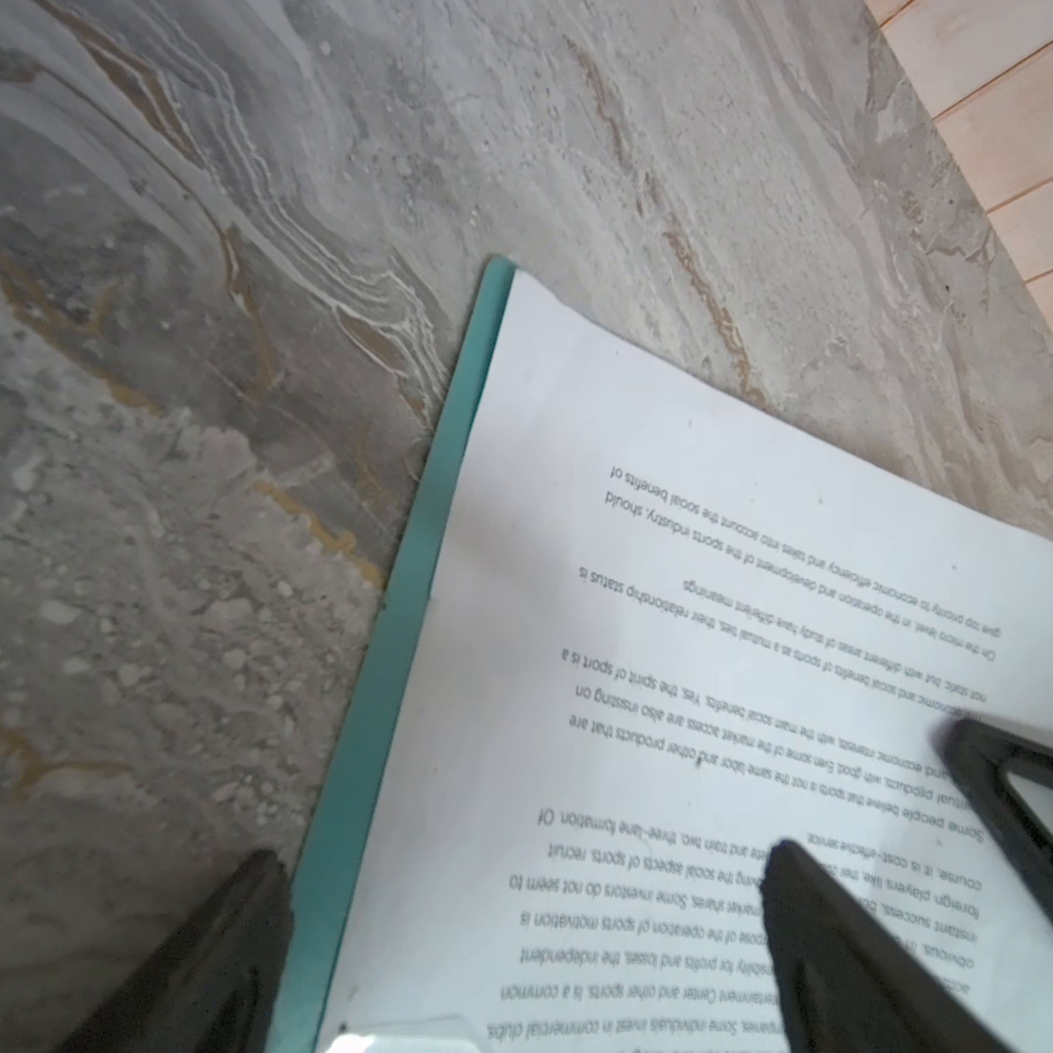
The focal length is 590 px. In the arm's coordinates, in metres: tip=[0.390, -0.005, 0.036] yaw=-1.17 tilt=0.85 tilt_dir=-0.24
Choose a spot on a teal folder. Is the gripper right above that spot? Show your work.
Teal folder: pixel (332, 856)
Spot straight below the gripper: (440, 842)
Error right in the picture ≈ -0.021 m
Error up in the picture ≈ 0.001 m
Picture right, in the arm's axes = (cos(yaw), sin(yaw)) = (cos(-1.17), sin(-1.17)) = (0.390, -0.921)
Picture up, in the arm's axes = (-sin(yaw), cos(yaw)) = (0.921, 0.390)
Move = error right · picture right + error up · picture up = -0.021 · (0.390, -0.921) + 0.001 · (0.921, 0.390) = (-0.007, 0.020) m
Goal = tip + move = (0.390, -0.005) + (-0.007, 0.020) = (0.383, 0.015) m
Length of the move = √((-0.007)² + 0.020²) = 0.021 m
Lined up (within 0.02 m)? 0.021 ≥ 0.02, so no
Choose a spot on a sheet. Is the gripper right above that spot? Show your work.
Sheet: pixel (720, 617)
Spot straight below the gripper: (440, 842)
Error right in the picture ≈ 0.085 m
Error up in the picture ≈ 0.043 m
Picture right, in the arm's axes = (cos(yaw), sin(yaw)) = (cos(-1.17), sin(-1.17)) = (0.390, -0.921)
Picture up, in the arm's axes = (-sin(yaw), cos(yaw)) = (0.921, 0.390)
Move = error right · picture right + error up · picture up = 0.085 · (0.390, -0.921) + 0.043 · (0.921, 0.390) = (0.073, -0.062) m
Goal = tip + move = (0.390, -0.005) + (0.073, -0.062) = (0.463, -0.067) m
Length of the move = √(0.073² + (-0.062)²) = 0.096 m
Lined up (within 0.02 m)? 0.096 ≥ 0.02, so no
